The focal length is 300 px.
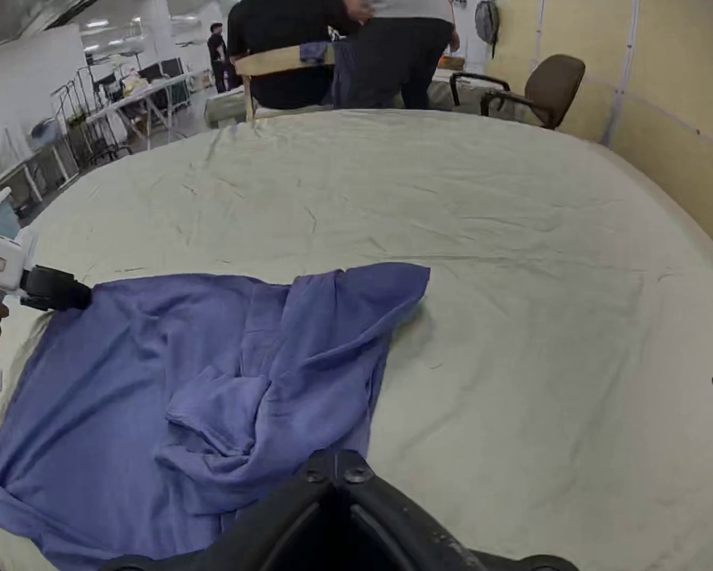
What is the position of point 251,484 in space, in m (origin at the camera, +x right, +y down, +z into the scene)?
(-0.064, 0.121, 0.151)

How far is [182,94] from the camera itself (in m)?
4.999

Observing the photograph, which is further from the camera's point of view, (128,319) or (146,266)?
(146,266)

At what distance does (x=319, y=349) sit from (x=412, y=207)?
0.250 metres

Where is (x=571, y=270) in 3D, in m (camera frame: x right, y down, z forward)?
(0.254, -0.025, 0.302)

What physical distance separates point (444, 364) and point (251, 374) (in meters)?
0.151

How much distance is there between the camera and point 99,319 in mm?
271

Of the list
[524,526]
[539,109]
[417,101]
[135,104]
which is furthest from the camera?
[135,104]

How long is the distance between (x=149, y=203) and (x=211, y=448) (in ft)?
1.671

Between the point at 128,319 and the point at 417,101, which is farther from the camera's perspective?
the point at 417,101

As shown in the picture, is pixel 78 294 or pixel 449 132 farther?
pixel 449 132

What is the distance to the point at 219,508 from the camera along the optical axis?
143 millimetres

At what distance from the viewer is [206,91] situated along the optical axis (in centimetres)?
533.6

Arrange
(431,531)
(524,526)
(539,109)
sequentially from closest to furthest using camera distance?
(431,531), (524,526), (539,109)

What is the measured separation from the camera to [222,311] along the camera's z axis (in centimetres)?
25.8

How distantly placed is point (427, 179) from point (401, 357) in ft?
1.062

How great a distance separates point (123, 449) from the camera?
171mm

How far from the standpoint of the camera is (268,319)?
9.84 inches

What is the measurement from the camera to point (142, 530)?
0.420 feet

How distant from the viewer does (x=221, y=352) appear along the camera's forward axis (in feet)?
0.741

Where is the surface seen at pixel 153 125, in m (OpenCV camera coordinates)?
(-3.251, -2.754, 3.822)

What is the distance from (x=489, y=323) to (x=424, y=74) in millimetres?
1373

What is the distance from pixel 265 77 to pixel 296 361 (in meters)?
1.269
